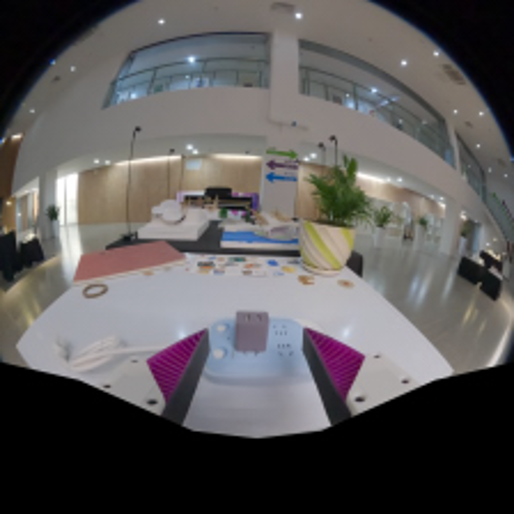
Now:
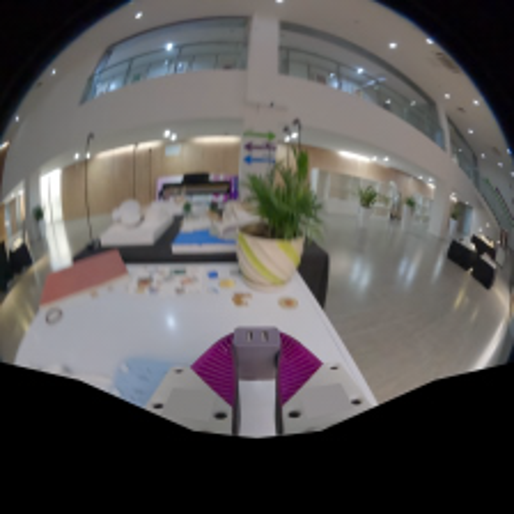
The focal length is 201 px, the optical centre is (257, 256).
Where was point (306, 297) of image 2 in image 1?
[358, 280]
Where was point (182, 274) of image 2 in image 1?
[242, 261]
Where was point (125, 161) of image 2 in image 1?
[144, 172]
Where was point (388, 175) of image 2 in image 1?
[402, 196]
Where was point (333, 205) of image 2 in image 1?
hidden
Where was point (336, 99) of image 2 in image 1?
[353, 119]
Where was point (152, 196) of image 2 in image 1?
hidden
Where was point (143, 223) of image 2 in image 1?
[184, 222]
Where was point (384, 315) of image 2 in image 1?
hidden
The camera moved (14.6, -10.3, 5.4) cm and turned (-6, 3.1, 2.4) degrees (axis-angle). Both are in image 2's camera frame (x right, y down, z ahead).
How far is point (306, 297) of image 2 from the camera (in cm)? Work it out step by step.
In image 1: (358, 280)
Lens distortion: too large to triangulate
Depth ≈ 51.5 cm
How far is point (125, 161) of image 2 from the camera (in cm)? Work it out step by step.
In image 1: (144, 172)
Lens distortion: too large to triangulate
Depth ≈ 450.2 cm
